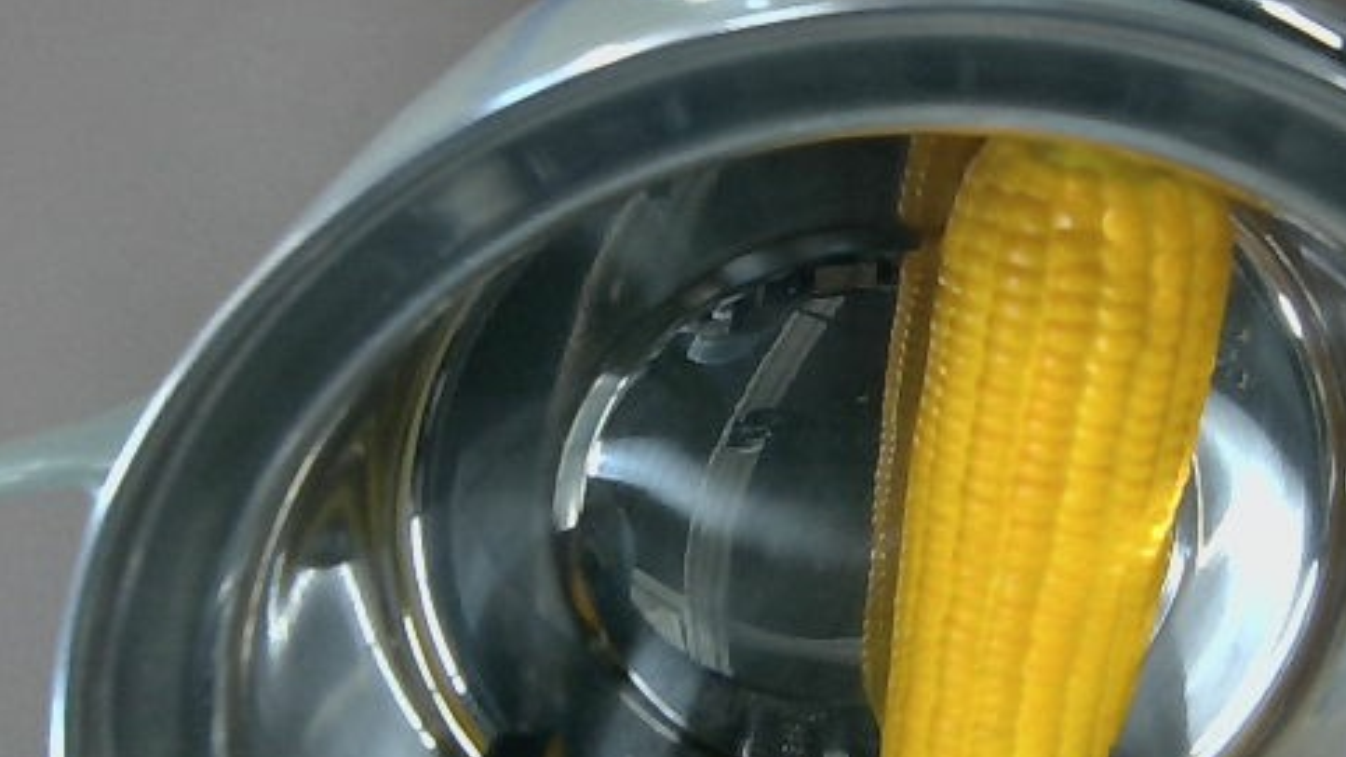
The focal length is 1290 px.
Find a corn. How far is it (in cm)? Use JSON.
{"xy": [1084, 258], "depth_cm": 19.2}
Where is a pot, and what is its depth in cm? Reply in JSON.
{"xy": [612, 342], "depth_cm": 24.6}
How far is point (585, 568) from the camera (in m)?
0.265
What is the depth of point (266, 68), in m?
0.271
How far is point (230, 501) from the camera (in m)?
0.165
